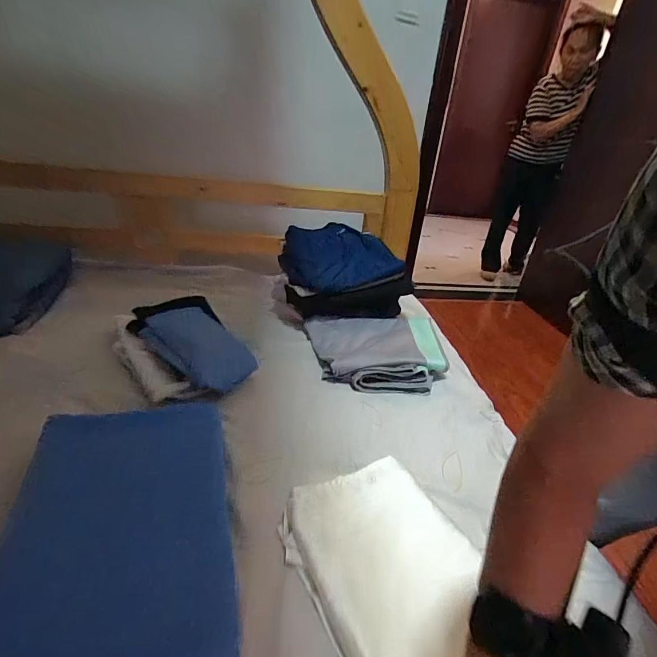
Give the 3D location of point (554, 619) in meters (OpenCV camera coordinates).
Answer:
(0.152, 0.195, 0.236)

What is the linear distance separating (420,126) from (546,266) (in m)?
0.96

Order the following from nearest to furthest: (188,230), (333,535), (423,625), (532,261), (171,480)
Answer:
(423,625), (333,535), (171,480), (188,230), (532,261)

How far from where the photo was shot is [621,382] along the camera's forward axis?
18.8 centimetres

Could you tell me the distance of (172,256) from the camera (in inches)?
38.57

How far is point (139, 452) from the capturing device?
0.53 m

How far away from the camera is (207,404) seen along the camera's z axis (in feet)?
2.09

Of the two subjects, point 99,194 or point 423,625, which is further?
point 99,194

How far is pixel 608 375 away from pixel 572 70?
1383 millimetres

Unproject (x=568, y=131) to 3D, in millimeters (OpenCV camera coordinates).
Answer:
(839, -682, 1311)

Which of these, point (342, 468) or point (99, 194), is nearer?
point (342, 468)

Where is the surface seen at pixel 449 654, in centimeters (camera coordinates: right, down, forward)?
(11.7, 31.4, 34.4)

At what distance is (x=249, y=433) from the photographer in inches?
24.03

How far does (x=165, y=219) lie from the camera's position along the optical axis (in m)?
0.93

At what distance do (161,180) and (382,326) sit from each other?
1.894 ft

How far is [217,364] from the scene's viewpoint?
71.1 cm

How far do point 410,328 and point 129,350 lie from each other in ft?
1.81

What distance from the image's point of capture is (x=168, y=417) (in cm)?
58.3

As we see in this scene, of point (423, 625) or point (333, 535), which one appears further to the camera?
point (333, 535)

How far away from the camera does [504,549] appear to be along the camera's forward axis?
0.27 metres

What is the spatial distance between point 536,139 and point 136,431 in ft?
4.88

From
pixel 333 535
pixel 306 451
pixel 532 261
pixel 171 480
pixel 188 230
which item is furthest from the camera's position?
pixel 532 261

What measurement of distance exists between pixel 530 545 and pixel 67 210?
3.316 feet
